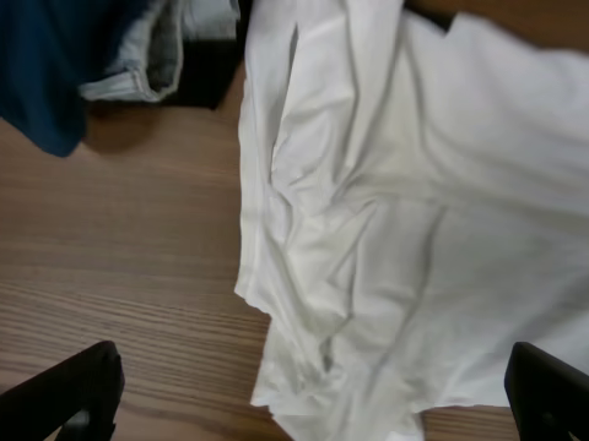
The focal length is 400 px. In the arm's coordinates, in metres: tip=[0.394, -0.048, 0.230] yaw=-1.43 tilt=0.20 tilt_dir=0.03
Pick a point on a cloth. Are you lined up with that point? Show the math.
Cloth: at (476, 177)
Where the gripper would land: (310, 187)
Offset right in the image: about 0.142 m
Offset up in the image: about 0.010 m
Image right, in the arm's axes = (cos(yaw), sin(yaw)) = (cos(-1.43), sin(-1.43)) = (0.140, -0.990)
Image up, in the arm's axes = (-sin(yaw), cos(yaw)) = (0.990, 0.140)
Move = offset right * image right + offset up * image up = 0.142 * (0.140, -0.990) + 0.010 * (0.990, 0.140) = (0.030, -0.139) m
Target = tip + move = (0.394, -0.048) + (0.030, -0.139) = (0.424, -0.187) m
Length of the move = sqrt(0.030^2 + (-0.139)^2) = 0.142 m
Lined up (within 0.02 m)? 0.142 >= 0.02, so no
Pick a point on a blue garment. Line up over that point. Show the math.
Blue garment: at (15, 50)
Where the gripper would land: (310, 187)
Offset right in the image: about -0.160 m
Offset up in the image: about 0.091 m
Image right, in the arm's axes = (cos(yaw), sin(yaw)) = (cos(-1.43), sin(-1.43)) = (0.140, -0.990)
Image up, in the arm's axes = (-sin(yaw), cos(yaw)) = (0.990, 0.140)
Move = offset right * image right + offset up * image up = -0.160 * (0.140, -0.990) + 0.091 * (0.990, 0.140) = (0.068, 0.171) m
Target = tip + move = (0.394, -0.048) + (0.068, 0.171) = (0.462, 0.123) m
Length of the move = sqrt(0.068^2 + 0.171^2) = 0.184 m
Already lined up (within 0.02 m)? 0.184 >= 0.02, so no
